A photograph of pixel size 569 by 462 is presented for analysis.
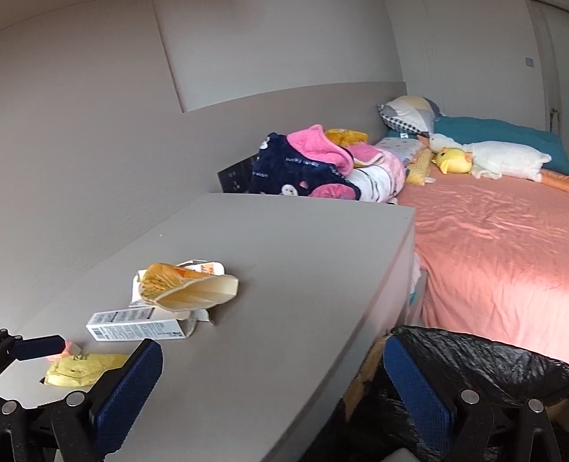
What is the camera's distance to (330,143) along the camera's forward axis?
62.4cm

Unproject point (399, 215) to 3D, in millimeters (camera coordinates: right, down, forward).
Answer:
(169, -25, 381)

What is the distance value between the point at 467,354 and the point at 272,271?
0.27 metres

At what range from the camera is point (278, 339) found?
0.23m

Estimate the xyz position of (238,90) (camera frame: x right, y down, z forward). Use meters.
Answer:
(-0.125, -0.408, 0.709)

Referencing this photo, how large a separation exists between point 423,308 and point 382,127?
4.527 ft

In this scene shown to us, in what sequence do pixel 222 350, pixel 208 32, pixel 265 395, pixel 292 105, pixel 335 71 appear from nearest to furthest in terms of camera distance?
pixel 265 395
pixel 222 350
pixel 208 32
pixel 292 105
pixel 335 71

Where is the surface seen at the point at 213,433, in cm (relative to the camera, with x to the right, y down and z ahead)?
(-5.2, 14.8, 15.7)

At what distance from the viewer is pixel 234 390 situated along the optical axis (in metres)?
0.19

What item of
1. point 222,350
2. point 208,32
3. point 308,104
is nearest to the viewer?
point 222,350

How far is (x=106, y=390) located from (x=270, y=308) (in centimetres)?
21.4

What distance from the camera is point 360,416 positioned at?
1.068 feet

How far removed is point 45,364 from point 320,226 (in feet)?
1.49

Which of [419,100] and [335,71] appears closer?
[335,71]

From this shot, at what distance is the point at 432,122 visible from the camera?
157.5cm

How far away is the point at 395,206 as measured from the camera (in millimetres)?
408

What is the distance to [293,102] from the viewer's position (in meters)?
0.91

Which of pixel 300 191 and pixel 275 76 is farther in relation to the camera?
pixel 275 76

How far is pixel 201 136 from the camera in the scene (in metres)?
0.64

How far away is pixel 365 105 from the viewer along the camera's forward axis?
1.46 metres

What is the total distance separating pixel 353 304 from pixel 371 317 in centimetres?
3.0

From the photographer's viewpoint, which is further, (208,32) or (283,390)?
(208,32)

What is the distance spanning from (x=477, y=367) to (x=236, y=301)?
12.22 inches
